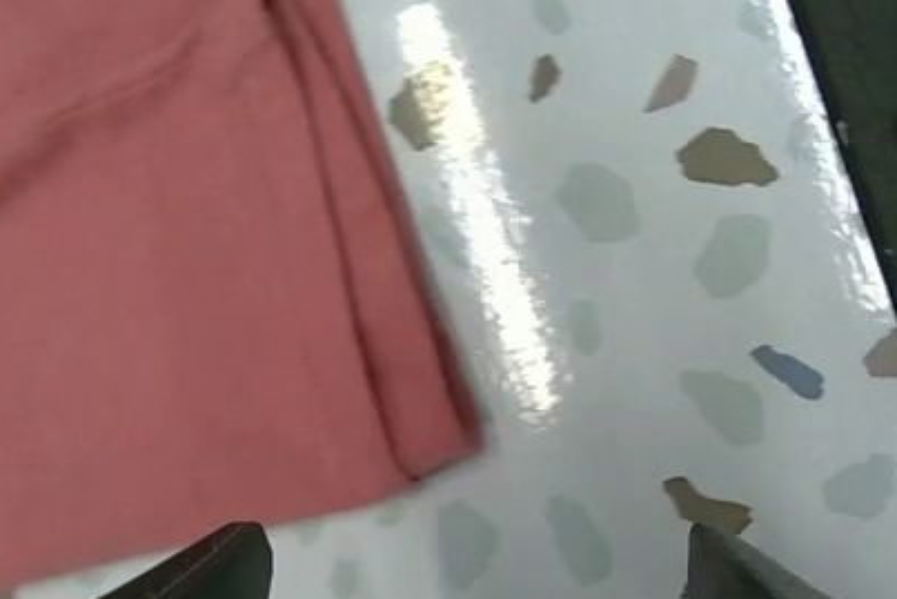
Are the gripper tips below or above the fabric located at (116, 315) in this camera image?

The gripper tips appear below the fabric located at (116, 315) in the camera image.

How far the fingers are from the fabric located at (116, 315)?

That's about 0.128 m.

